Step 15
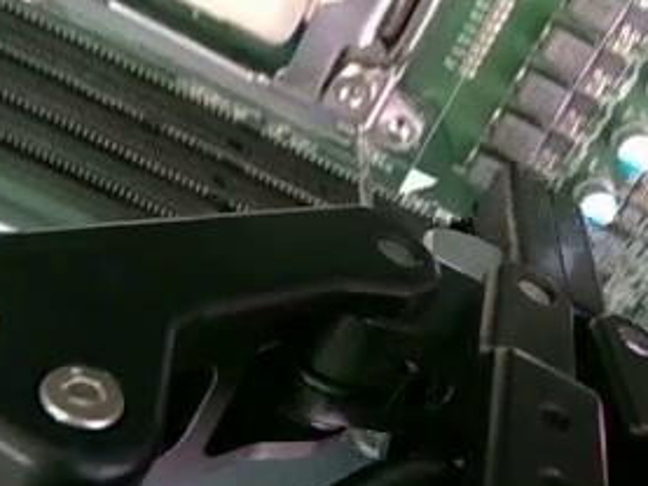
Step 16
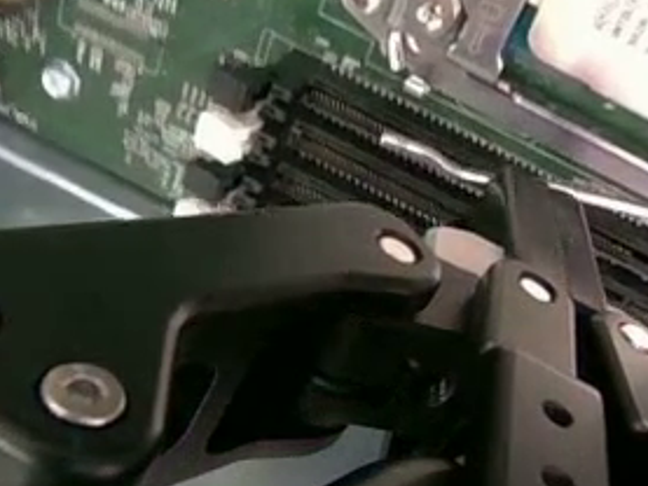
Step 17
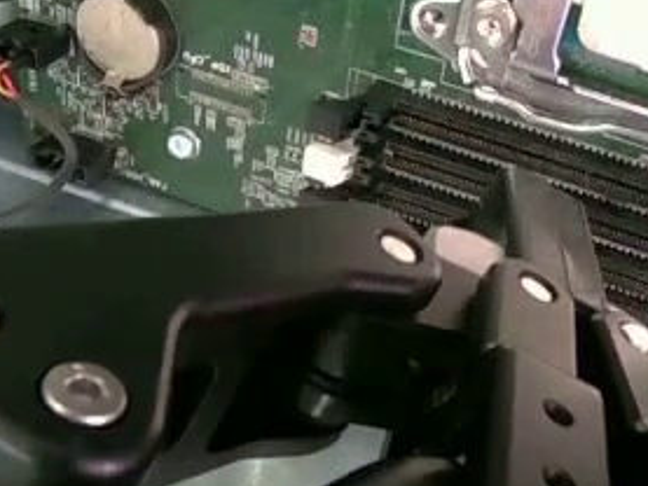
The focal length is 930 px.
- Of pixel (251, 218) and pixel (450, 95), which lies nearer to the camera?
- Pixel (251, 218)
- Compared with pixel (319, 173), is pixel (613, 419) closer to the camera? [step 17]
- Yes
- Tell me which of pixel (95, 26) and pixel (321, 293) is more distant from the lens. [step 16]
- Pixel (95, 26)
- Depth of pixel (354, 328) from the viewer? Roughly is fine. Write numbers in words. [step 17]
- One hundred eight millimetres
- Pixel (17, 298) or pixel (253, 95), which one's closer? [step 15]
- Pixel (17, 298)
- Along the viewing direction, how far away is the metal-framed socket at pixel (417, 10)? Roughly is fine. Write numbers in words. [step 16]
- One hundred fifty-five millimetres
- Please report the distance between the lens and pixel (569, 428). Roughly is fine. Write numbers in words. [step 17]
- Ninety millimetres
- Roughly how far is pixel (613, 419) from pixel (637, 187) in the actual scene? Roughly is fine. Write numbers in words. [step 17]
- Eighty-eight millimetres
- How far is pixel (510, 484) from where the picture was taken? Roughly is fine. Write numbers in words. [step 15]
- Seventy-eight millimetres
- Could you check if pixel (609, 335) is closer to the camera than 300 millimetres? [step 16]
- Yes
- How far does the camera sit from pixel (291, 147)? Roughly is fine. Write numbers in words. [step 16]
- One hundred seventy-nine millimetres
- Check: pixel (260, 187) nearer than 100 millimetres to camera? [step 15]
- No
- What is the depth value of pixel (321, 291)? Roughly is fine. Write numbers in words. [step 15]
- One hundred three millimetres
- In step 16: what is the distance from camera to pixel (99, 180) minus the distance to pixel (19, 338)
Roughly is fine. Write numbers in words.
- One hundred twenty-six millimetres
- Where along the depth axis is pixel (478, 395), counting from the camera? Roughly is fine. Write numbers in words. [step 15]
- Ninety-five millimetres
